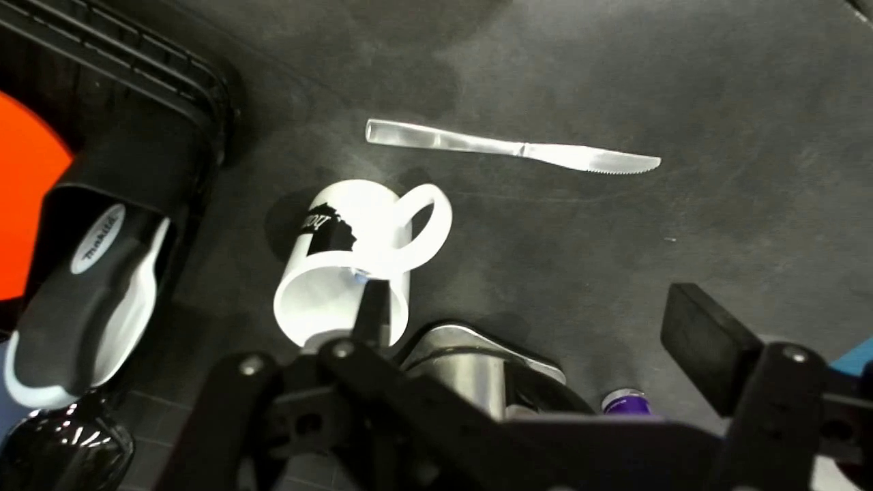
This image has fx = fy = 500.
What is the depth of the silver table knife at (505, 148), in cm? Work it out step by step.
True size ≈ 21.8 cm
Edge pixels: (366, 130), (654, 168)
Apparent size = √((654 - 366)² + (168 - 130)²) = 290 px
Distance from the camera = focal length · true size / apparent size = 500 · 21.8 / 290 = 37.6 cm
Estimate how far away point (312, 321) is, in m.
0.338
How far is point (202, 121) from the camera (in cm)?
28.9
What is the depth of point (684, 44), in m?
0.327
